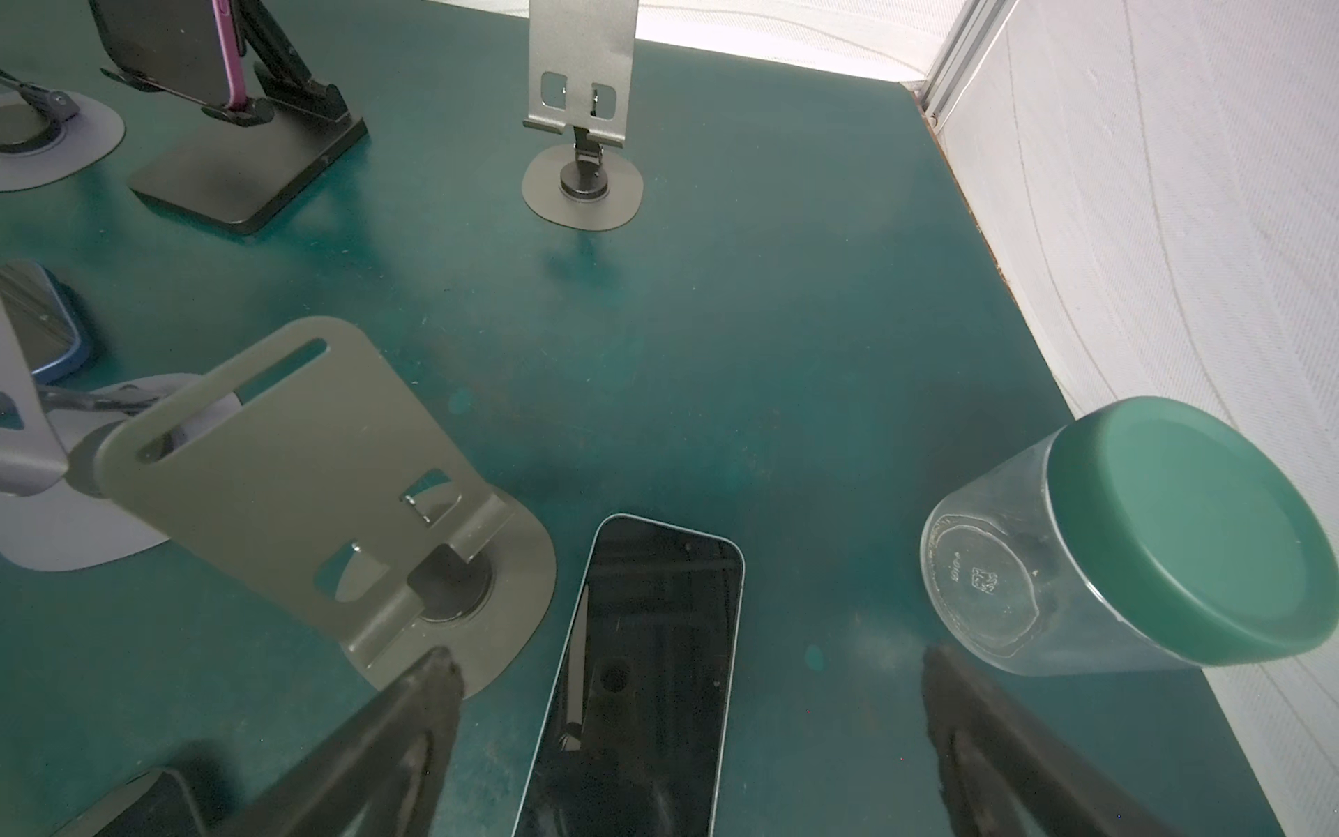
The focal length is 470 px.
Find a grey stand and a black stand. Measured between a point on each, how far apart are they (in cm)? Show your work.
Grey stand: pixel (290, 492), depth ≈ 12.3 cm
Black stand: pixel (234, 172), depth ≈ 28.0 cm
Offset across the image ≈ 22.5 cm
Depth offset = 28.0 − 12.3 = 15.7 cm
Total distance = √(offset across the image² + depth offset²) = √(22.5² + 15.7²) = 27.4 cm
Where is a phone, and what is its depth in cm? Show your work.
Position in the image: (625, 768)
Edge pixels: (558, 672), (726, 714)
Size in pixels = √((726 − 558)² + (714 − 672)²) = 173 px
True size ≈ 7.1 cm
Distance from the camera = focal length × true size / size in pixels = 470 × 7.1 / 173 = 19.3 cm
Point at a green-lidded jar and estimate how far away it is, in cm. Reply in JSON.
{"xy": [1137, 547], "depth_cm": 14.4}
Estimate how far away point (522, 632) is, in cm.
20.0
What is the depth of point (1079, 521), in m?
0.16
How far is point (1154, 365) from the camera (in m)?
0.33
